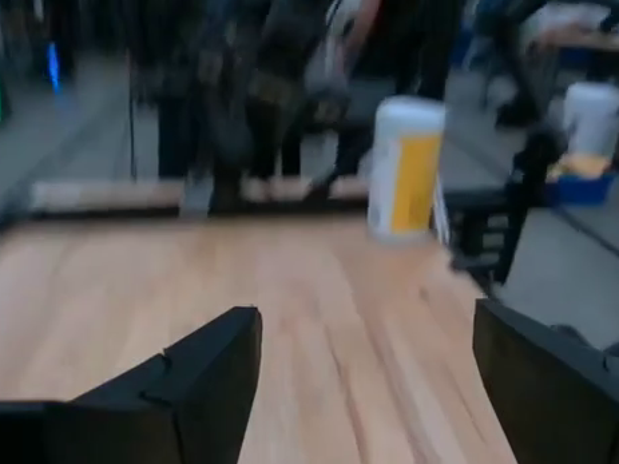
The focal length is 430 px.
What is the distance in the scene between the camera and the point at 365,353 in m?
0.488

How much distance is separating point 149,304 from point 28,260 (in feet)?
0.752

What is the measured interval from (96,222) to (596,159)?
3.422 m

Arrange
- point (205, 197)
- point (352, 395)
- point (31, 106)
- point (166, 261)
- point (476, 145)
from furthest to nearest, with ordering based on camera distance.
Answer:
point (31, 106)
point (476, 145)
point (205, 197)
point (166, 261)
point (352, 395)

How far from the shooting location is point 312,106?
1.694 ft

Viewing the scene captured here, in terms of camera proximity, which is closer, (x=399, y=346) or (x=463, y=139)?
(x=399, y=346)

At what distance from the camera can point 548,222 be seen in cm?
256.5

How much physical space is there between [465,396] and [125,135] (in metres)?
4.112

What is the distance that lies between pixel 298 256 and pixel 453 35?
1.401 feet

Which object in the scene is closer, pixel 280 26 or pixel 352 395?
pixel 352 395

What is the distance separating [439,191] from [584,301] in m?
1.573

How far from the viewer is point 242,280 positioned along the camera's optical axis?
24.20 inches

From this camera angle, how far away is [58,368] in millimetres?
463

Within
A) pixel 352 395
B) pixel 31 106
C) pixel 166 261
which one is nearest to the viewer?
pixel 352 395

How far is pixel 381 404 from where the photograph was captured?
0.426 meters

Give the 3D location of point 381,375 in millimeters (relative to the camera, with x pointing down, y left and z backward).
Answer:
(154, -78, -460)

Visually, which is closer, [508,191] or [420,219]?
[420,219]

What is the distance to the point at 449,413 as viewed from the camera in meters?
0.416

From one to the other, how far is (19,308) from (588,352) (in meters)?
0.633

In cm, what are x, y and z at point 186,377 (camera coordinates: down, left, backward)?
(2.2, 1.9, -6.7)

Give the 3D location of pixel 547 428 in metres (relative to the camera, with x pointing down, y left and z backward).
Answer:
(0.035, -0.042, -0.074)

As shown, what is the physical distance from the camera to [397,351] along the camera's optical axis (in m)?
0.493

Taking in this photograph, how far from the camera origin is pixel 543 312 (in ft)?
5.920
